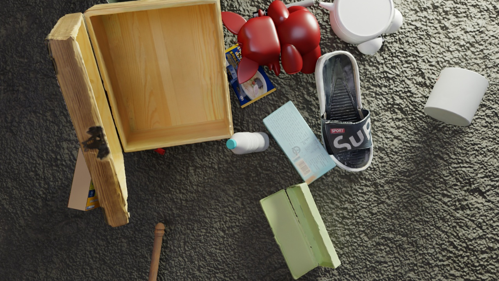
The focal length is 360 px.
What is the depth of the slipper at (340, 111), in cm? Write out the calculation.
Opposite edges: (337, 50), (351, 171)
Actual size parallel to the image plane: about 25.4 cm
Size in the image = sqrt((351 - 337)^2 + (171 - 50)^2) = 122 px
Distance = focal length * actual size / size in the image = 360 * 25.4 / 122 = 75.0 cm
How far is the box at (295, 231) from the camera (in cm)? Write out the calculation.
Opposite edges: (281, 190), (314, 268)
Actual size parallel to the image plane: about 17.9 cm
Size in the image = sqrt((314 - 281)^2 + (268 - 190)^2) = 85 px
Distance = focal length * actual size / size in the image = 360 * 17.9 / 85 = 75.8 cm
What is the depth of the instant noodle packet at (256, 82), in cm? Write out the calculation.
Opposite edges: (231, 46), (259, 99)
Actual size parallel to the image plane: about 13.4 cm
Size in the image = sqrt((259 - 231)^2 + (99 - 46)^2) = 60 px
Distance = focal length * actual size / size in the image = 360 * 13.4 / 60 = 80.4 cm
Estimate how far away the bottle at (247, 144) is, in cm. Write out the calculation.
Opposite edges: (226, 143), (269, 142)
Actual size parallel to the image plane: about 9.0 cm
Size in the image = sqrt((269 - 226)^2 + (143 - 142)^2) = 43 px
Distance = focal length * actual size / size in the image = 360 * 9.0 / 43 = 75.3 cm
